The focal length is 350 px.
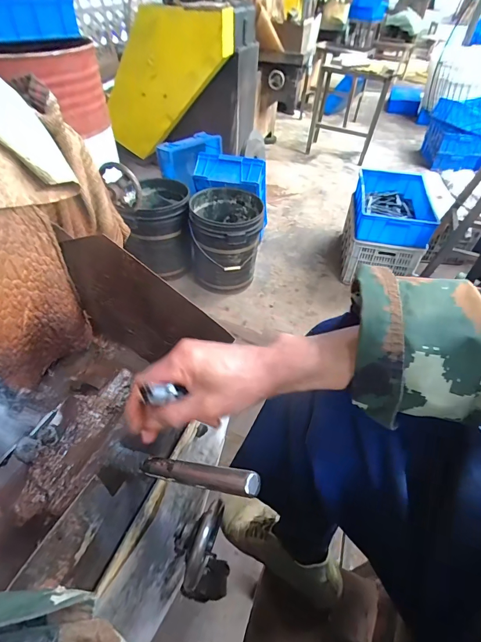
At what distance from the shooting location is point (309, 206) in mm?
2766

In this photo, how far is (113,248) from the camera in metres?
0.49

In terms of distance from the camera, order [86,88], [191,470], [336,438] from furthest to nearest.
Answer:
[86,88], [336,438], [191,470]

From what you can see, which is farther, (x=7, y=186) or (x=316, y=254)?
(x=316, y=254)

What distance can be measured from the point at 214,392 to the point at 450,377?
0.625 ft

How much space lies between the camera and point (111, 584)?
377 millimetres

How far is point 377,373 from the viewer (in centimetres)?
28.0

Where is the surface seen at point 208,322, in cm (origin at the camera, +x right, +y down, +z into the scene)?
(-4.4, 0.2, 48.1)

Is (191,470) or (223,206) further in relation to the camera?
(223,206)

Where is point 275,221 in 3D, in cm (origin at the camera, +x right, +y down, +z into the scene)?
(25.8, -73.0, 259.1)

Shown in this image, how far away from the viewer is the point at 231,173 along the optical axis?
183.4cm

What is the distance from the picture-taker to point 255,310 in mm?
1840

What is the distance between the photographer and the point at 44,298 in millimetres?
542

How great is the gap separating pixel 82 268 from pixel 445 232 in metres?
2.12

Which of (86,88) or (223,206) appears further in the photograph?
(223,206)

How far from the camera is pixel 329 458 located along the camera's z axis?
14.34 inches

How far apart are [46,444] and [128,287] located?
0.24 metres

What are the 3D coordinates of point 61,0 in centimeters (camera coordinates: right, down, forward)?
(-81.1, -145.4, 160.4)

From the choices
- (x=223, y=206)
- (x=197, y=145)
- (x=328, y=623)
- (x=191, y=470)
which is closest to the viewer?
(x=191, y=470)

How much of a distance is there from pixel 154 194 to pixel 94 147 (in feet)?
1.23

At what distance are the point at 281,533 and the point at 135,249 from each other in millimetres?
1561

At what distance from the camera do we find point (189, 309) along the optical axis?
1.594 ft

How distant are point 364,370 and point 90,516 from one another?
11.37 inches
